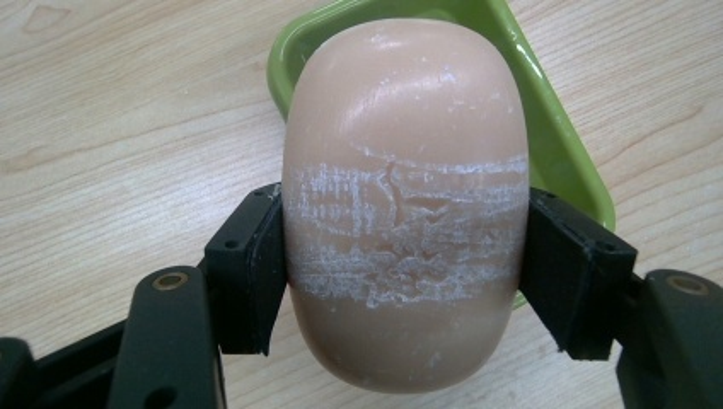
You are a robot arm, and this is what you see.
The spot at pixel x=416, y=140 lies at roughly 6.4 centimeters from the camera.
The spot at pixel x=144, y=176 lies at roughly 16.0 centimeters from the camera.
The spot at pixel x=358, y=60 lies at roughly 6.8 centimeters from the camera.
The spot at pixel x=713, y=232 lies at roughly 17.0 centimeters from the camera.
